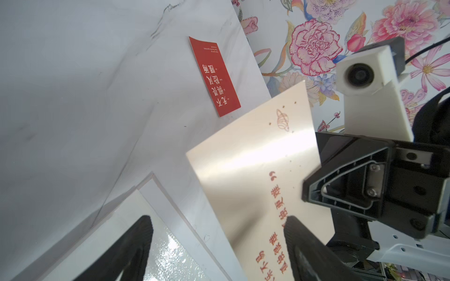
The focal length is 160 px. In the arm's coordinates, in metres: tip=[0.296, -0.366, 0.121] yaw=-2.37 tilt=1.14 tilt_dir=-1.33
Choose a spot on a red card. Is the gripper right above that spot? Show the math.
Red card: pixel (208, 57)
Going straight down, the gripper lands at: (223, 226)
Gap right in the image: about 0.067 m, after correcting for the viewing angle (in raw pixels, the point is left of the landing spot)
Gap up in the image: about 0.274 m
Image right, in the arm's axes = (cos(yaw), sin(yaw)) = (cos(-2.37), sin(-2.37)) = (-0.717, -0.697)
Image up, in the arm's axes = (-sin(yaw), cos(yaw)) = (0.697, -0.717)
Move = gap right * image right + gap up * image up = 0.067 * (-0.717, -0.697) + 0.274 * (0.697, -0.717) = (0.143, -0.243) m
Target = tip + move = (0.296, -0.366) + (0.143, -0.243) = (0.439, -0.609) m
Length of the move = sqrt(0.143^2 + (-0.243)^2) = 0.282 m
Lined up (within 0.02 m)? 0.282 >= 0.02, so no
